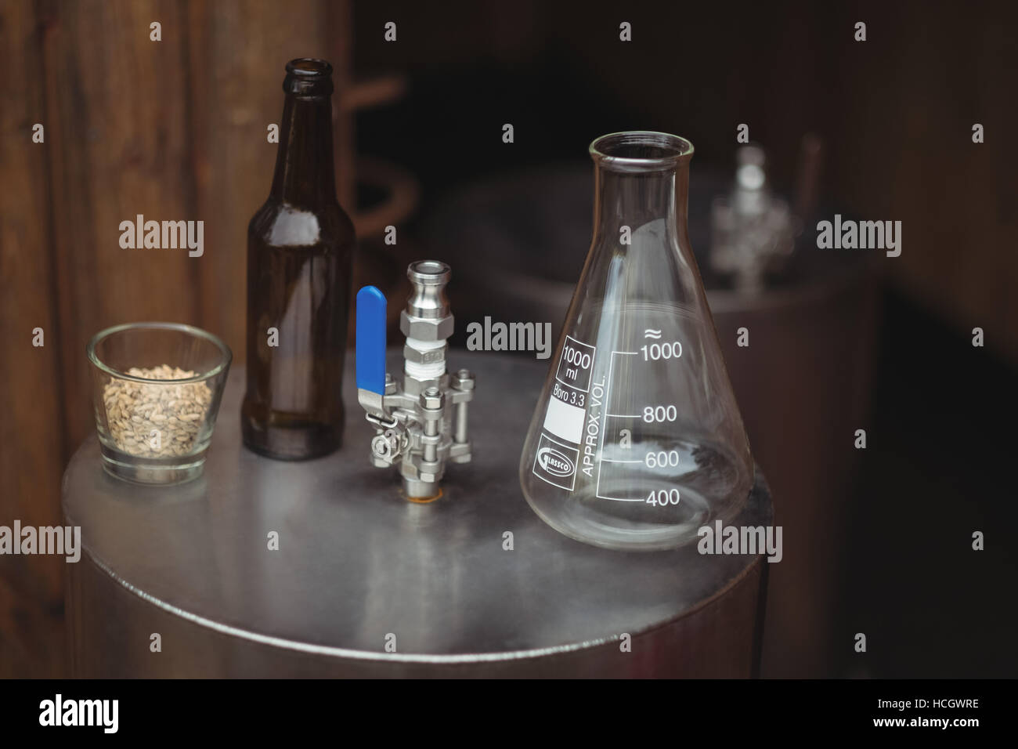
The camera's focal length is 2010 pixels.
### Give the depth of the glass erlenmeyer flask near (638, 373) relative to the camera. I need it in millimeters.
Approximately 1079 millimetres.

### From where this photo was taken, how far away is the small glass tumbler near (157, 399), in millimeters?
Approximately 1118 millimetres.

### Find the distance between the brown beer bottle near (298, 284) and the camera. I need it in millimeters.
Approximately 1139 millimetres.

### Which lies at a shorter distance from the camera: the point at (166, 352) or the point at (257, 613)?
The point at (257, 613).

